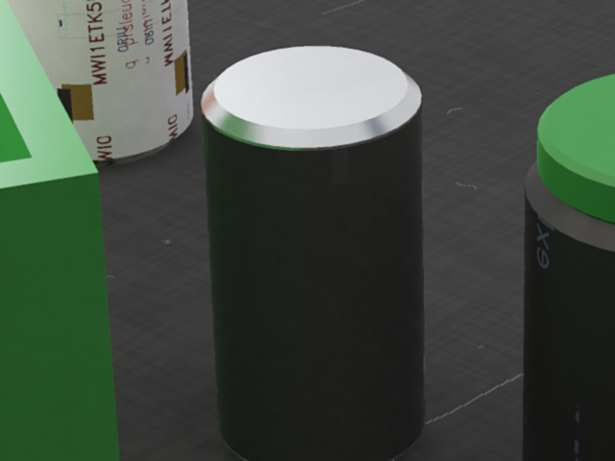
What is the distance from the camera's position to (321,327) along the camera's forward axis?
2.667ft

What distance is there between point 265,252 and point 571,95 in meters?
0.101

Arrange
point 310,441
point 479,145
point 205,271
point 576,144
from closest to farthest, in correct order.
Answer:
point 576,144 < point 310,441 < point 205,271 < point 479,145

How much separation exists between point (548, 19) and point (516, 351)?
0.274 metres

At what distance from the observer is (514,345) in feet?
2.996

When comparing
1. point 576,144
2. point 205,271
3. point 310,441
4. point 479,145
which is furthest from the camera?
point 479,145

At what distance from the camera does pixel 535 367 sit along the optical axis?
31.16 inches

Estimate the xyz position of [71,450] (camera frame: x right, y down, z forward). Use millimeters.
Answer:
(-50, 47, 577)

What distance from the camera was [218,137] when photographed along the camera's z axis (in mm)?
799

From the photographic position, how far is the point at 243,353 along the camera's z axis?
2.717 feet

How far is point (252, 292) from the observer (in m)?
0.814

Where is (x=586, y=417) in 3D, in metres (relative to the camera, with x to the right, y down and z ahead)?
(0.080, 0.054, 0.777)

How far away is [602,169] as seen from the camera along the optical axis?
747 mm

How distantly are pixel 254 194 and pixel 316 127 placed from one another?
0.029 meters

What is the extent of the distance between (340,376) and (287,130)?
0.083 m

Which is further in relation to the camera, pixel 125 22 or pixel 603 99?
pixel 125 22

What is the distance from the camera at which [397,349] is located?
829 mm

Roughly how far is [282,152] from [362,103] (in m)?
0.031

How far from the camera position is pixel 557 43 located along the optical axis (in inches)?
44.40

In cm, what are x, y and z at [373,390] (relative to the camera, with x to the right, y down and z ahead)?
(2.0, 4.9, 82.8)

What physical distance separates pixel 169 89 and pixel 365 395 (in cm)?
24.2

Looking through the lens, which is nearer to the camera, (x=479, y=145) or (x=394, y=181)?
(x=394, y=181)
